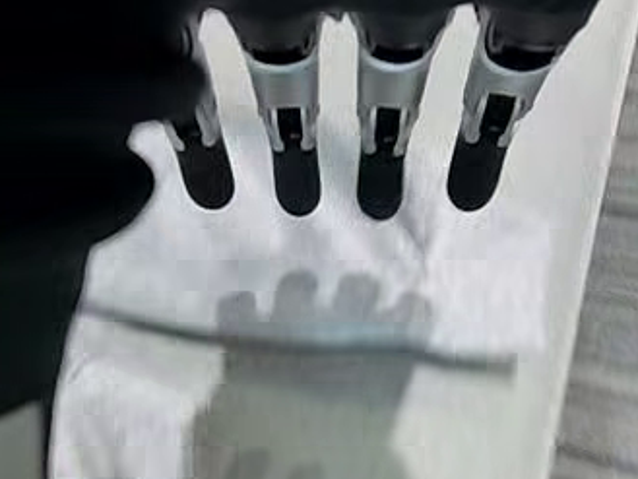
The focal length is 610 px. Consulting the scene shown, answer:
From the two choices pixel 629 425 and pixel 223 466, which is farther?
pixel 629 425

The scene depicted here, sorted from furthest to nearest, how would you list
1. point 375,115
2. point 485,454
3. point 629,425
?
point 629,425, point 485,454, point 375,115

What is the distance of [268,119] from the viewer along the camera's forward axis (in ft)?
0.545

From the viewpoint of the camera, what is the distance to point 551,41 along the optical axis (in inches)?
4.06

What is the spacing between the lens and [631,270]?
42.02 inches

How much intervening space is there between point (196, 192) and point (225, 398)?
9.8 centimetres

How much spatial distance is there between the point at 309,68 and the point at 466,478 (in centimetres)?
15.9

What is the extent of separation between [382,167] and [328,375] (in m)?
0.101

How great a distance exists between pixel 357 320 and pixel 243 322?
0.160ft

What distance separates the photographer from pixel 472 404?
0.757 ft

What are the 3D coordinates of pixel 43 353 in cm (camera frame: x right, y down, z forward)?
(-4.0, 1.7, 8.9)

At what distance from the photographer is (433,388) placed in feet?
0.772

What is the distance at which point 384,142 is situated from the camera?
17.0 centimetres

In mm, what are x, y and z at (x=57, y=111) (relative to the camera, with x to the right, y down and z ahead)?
(-28, -14, 70)

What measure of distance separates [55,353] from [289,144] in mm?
97

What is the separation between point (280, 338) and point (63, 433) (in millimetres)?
94

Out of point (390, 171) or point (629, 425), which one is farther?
point (629, 425)

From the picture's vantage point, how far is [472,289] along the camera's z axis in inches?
9.81

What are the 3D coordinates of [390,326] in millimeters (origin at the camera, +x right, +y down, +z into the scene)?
(30, 36, 248)

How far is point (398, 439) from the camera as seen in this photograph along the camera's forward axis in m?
0.229

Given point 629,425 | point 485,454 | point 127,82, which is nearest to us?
point 127,82

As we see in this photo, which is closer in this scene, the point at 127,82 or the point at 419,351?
the point at 127,82

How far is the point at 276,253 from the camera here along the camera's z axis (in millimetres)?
270
